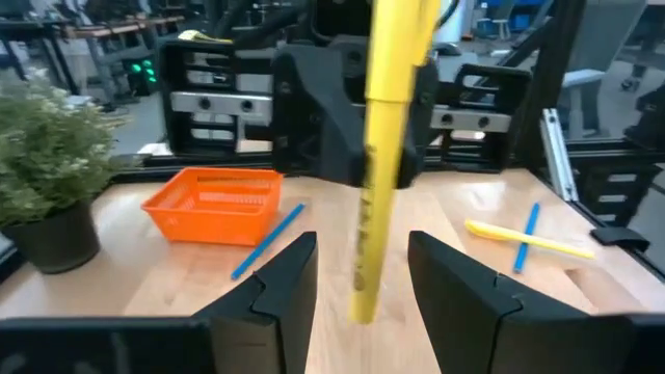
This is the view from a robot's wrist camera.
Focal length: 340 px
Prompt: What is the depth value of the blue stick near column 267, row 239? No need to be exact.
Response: The distance between the lens and the blue stick near column 267, row 239 is 434 millimetres.

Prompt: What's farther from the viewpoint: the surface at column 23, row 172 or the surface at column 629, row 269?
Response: Of the surface at column 23, row 172 and the surface at column 629, row 269, the one farther from the camera is the surface at column 629, row 269.

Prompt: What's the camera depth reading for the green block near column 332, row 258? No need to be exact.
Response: I can't see the green block here.

